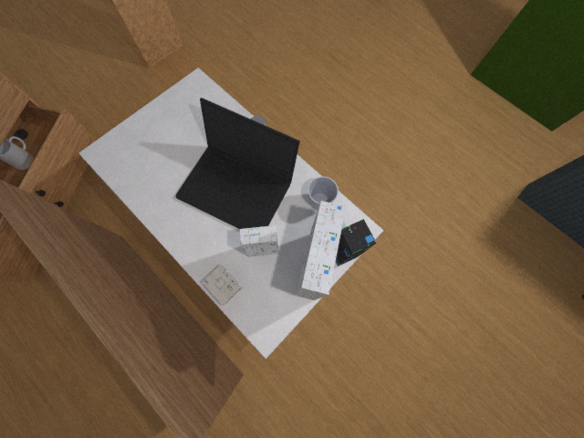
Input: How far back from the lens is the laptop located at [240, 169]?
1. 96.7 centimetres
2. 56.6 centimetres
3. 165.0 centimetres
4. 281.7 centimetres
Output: 1. 96.7 centimetres
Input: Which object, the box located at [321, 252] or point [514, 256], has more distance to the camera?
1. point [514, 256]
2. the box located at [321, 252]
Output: 1. point [514, 256]
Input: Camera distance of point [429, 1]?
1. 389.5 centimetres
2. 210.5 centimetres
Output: 2. 210.5 centimetres
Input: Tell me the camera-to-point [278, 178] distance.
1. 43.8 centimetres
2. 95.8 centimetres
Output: 2. 95.8 centimetres
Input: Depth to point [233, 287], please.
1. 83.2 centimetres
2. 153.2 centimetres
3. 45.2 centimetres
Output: 1. 83.2 centimetres
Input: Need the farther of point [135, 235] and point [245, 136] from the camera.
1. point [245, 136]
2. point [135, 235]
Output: 2. point [135, 235]
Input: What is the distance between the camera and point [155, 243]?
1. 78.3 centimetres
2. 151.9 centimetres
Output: 2. 151.9 centimetres
